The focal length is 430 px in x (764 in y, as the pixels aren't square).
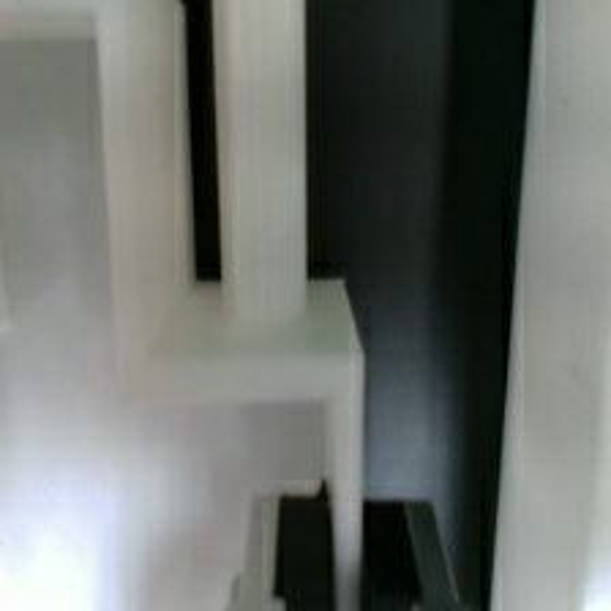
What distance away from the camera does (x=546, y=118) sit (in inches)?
3.70

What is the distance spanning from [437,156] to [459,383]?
0.100ft

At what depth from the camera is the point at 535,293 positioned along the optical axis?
9.9 cm

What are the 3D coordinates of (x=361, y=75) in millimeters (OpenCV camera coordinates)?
(11, -27, 93)

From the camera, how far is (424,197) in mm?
96

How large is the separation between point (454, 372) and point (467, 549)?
2.6 cm

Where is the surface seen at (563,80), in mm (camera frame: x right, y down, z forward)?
(54, -26, 91)

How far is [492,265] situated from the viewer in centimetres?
9.9

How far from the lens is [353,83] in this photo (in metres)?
0.093

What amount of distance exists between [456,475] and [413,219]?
37mm

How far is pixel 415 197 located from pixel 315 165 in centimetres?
2.3

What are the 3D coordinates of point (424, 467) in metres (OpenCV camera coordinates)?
(0.027, 0.023, 0.104)

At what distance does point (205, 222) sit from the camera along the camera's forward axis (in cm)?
7.5

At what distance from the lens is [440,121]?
95 mm

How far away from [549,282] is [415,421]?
3.5 cm

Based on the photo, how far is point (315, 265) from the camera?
9.7 cm

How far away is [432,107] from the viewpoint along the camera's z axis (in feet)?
0.309
